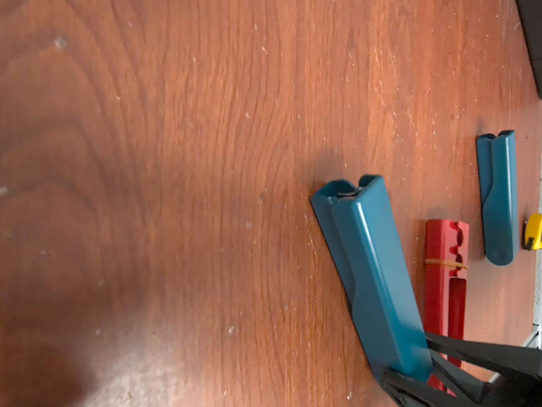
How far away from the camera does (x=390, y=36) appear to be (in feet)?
0.748

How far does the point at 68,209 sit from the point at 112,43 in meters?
0.052

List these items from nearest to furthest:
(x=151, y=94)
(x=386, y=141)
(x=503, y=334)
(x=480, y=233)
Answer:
(x=151, y=94)
(x=386, y=141)
(x=480, y=233)
(x=503, y=334)

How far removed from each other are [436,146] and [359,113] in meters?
0.113

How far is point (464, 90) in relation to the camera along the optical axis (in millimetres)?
314

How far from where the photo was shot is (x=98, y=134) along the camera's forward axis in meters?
0.120

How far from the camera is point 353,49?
20.2cm

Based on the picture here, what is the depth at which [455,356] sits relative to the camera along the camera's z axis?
187mm

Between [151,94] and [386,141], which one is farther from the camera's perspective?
[386,141]

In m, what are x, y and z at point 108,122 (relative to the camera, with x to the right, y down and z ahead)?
(-0.051, -0.024, 0.122)

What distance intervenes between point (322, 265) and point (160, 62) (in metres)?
0.115

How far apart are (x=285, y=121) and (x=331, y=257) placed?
2.91 inches

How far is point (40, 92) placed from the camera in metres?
0.112

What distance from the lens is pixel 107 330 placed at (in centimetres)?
11.9

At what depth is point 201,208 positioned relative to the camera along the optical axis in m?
0.140

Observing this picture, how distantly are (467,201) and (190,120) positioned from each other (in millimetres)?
298

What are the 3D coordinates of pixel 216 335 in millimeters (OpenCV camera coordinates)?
(-22, 52, 143)

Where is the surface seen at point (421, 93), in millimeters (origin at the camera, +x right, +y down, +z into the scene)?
(119, -81, 257)

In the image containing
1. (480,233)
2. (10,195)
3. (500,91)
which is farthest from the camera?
(500,91)

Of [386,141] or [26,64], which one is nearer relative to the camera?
[26,64]

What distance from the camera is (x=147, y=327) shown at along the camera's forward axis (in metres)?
0.127

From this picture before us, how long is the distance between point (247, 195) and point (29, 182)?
0.073m
